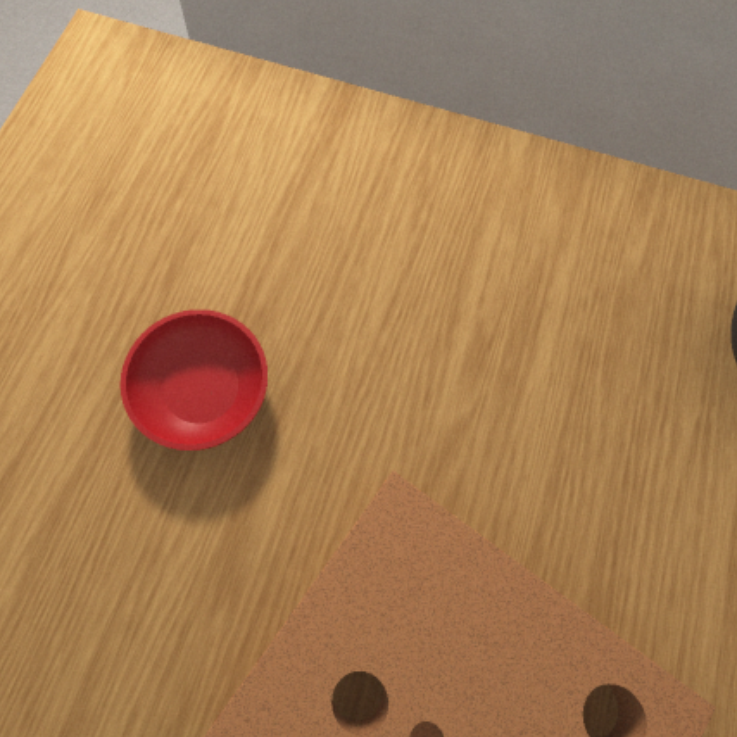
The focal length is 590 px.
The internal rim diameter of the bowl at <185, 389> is 75 millimetres.
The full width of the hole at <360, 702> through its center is 26 millimetres.
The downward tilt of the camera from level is 71 deg.
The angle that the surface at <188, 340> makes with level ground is 35 deg.
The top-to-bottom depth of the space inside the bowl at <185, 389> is 19 millimetres.
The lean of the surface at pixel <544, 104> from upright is 0 deg.
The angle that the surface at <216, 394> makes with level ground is 0 deg.
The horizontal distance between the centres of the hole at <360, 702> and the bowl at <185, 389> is 181 millimetres.
